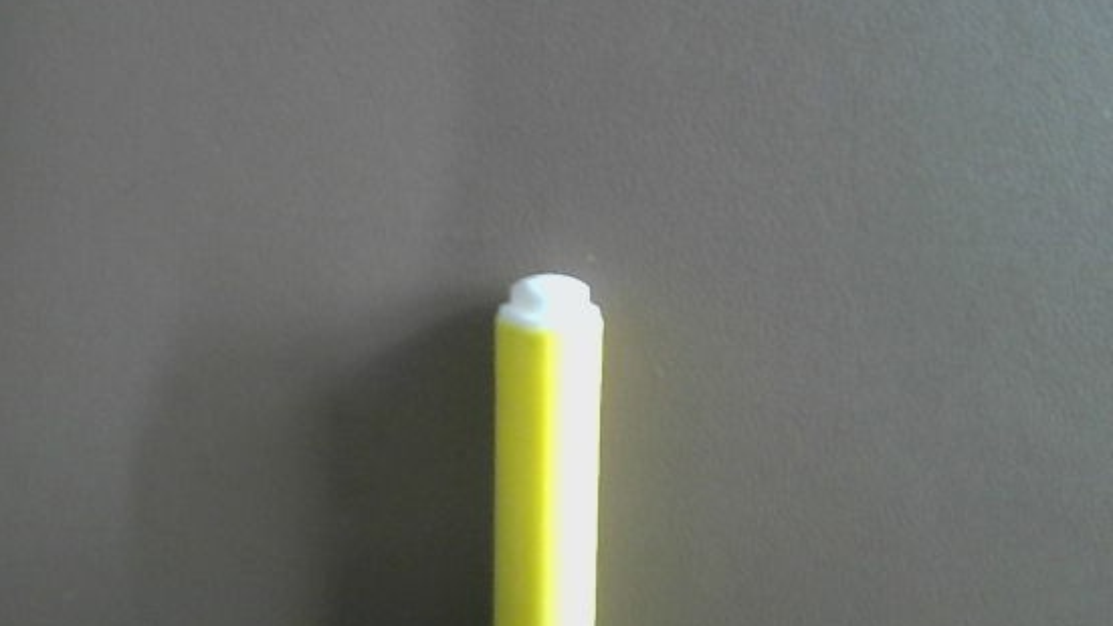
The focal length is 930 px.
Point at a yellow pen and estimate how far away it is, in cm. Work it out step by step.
Position in the image: (550, 322)
Edges: (496, 487), (597, 488)
Span in the image = sqrt((597 - 496)^2 + (488 - 487)^2) = 101 px
Real span: about 1.6 cm
Depth = focal length * real span / span in the image = 930 * 1.6 / 101 = 14.7 cm
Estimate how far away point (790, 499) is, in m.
0.151
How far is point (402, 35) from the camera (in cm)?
14.8
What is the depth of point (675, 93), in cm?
14.7
